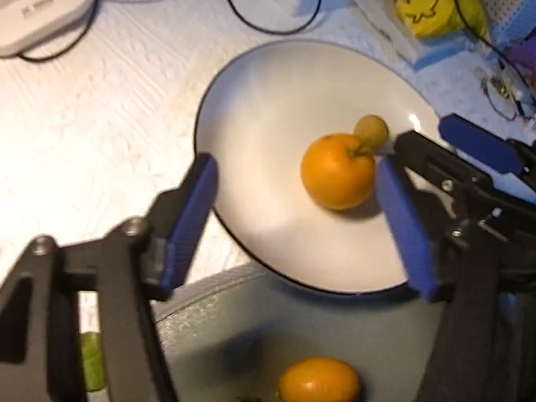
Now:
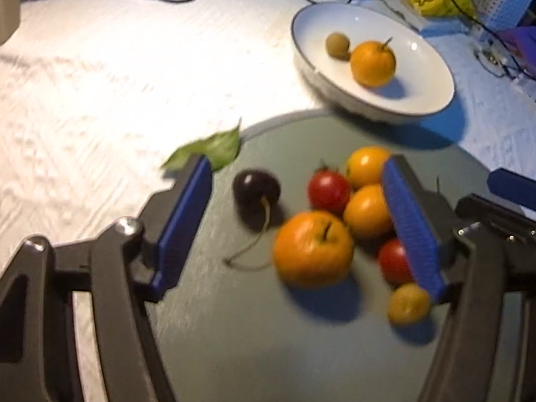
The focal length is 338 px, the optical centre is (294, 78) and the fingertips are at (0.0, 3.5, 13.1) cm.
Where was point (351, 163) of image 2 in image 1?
[288, 387]
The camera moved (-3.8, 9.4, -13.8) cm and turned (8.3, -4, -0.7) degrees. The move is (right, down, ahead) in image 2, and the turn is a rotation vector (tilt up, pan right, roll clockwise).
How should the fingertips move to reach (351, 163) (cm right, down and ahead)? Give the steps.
Match in image 1: (288, 387)
Lens distortion: too large to triangulate
Depth by eye ≈ 21.6 cm
Right of the camera ≈ 3.8 cm
Down from the camera ≈ 5.6 cm
From the fingertips = (right, down, depth) − fingertips = (3.8, 5.6, 21.6) − (0.0, 3.5, 13.1) = (3.8, 2.1, 8.5) cm
If I closed now, would that point be between the fingertips? no
